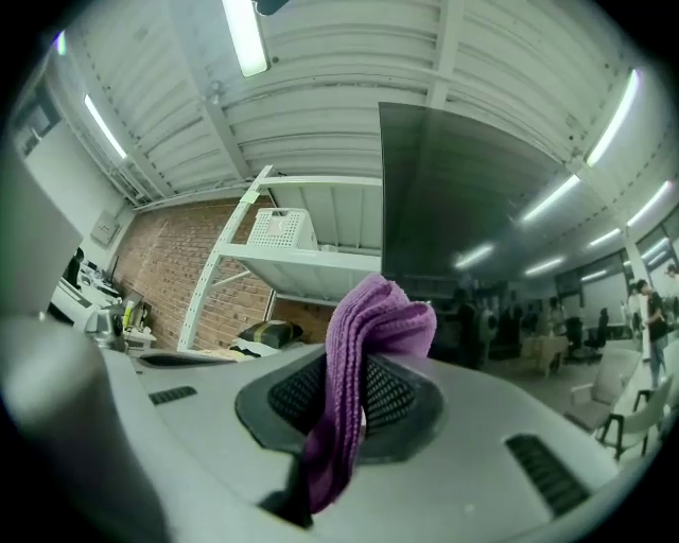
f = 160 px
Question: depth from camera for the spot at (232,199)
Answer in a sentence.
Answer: The depth at the spot at (232,199) is 169.1 centimetres.

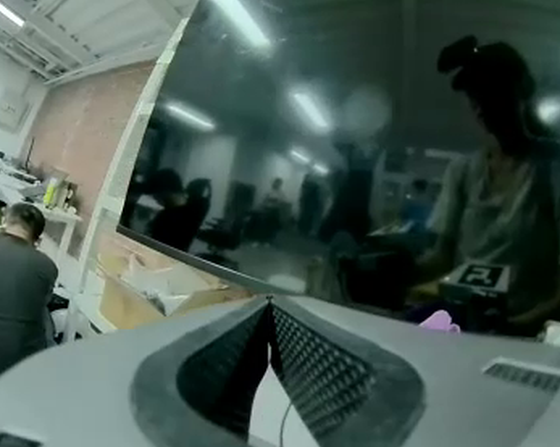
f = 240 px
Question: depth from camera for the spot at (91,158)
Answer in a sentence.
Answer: The depth at the spot at (91,158) is 201.3 centimetres.

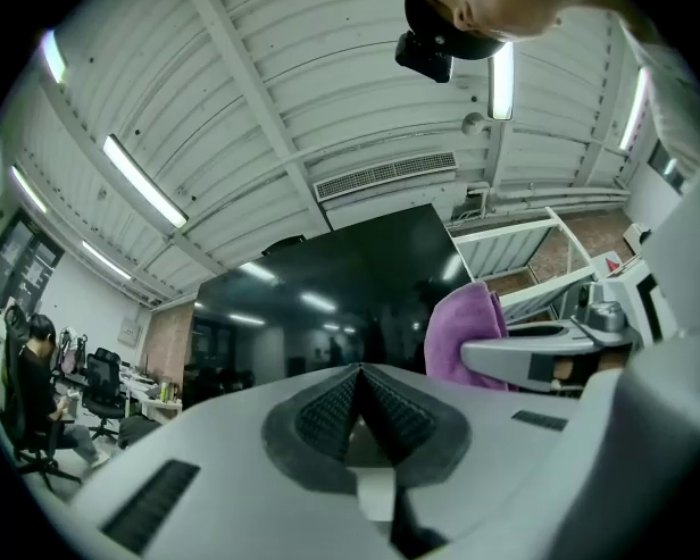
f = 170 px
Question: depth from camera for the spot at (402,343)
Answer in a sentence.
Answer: The depth at the spot at (402,343) is 38.5 centimetres.

